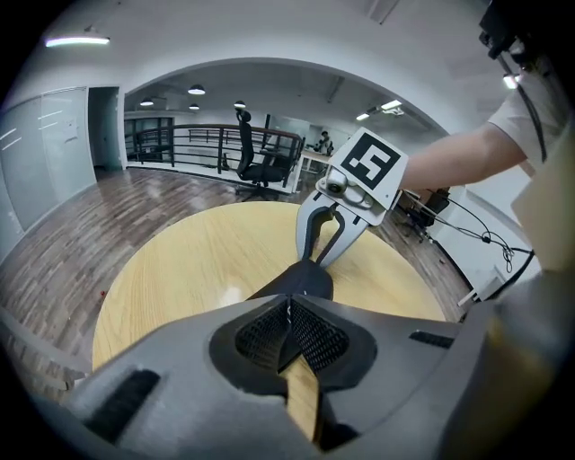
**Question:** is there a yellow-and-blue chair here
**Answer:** no

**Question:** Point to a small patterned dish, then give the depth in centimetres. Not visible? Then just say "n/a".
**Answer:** n/a

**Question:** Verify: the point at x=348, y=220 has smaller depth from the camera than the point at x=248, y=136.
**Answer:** yes

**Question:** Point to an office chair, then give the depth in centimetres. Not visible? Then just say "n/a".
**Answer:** x=255, y=169, 157.6 cm

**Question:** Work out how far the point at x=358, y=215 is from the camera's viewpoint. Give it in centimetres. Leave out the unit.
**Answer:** 16.6

